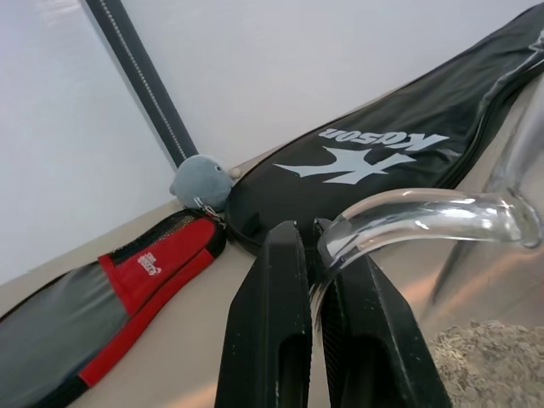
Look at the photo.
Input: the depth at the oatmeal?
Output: I'd estimate 15.3 cm.
